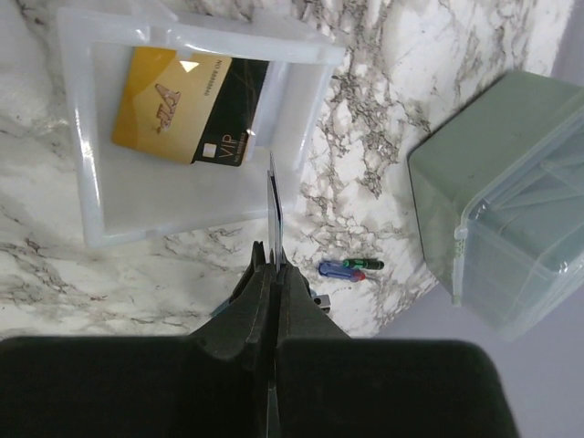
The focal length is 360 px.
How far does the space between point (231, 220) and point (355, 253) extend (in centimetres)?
35.0

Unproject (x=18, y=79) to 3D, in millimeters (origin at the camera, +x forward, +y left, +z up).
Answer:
(197, 154, 80)

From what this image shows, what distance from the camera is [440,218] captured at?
1.568 feet

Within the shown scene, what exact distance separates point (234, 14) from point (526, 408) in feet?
3.101

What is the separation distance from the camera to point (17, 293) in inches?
11.21

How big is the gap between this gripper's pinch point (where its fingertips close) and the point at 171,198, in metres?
0.121

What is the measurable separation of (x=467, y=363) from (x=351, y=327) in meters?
0.802

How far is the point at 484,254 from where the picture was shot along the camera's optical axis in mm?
431

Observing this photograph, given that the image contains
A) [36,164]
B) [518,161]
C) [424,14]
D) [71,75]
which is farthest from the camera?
[518,161]

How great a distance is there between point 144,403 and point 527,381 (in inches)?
39.23

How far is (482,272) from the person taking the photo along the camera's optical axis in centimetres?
48.4

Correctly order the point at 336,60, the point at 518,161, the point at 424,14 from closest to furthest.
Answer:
the point at 336,60, the point at 424,14, the point at 518,161

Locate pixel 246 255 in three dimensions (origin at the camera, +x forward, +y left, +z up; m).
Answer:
(0.416, 0.056, -0.038)

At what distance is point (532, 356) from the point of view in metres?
0.814

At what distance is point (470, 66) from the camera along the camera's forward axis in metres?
0.409

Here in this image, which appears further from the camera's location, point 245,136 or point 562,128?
point 562,128

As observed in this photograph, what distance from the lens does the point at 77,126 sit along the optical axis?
153 millimetres

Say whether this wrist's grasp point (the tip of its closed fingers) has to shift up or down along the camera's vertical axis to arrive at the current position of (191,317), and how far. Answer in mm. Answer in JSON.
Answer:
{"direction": "down", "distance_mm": 96}

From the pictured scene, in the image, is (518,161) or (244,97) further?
(518,161)

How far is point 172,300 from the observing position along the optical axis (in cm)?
39.7

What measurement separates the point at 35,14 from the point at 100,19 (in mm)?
86

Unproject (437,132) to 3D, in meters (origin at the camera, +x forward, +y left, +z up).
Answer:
(0.451, -0.180, 0.115)

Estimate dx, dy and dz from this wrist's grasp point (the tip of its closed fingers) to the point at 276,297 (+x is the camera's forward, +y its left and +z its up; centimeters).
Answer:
(-4.7, -0.1, -0.2)

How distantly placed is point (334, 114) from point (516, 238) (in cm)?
22.7

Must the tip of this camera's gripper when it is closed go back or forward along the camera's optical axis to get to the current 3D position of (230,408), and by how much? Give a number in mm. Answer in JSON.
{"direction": "back", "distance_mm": 92}

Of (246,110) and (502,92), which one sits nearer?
(246,110)

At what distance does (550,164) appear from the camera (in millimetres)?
372
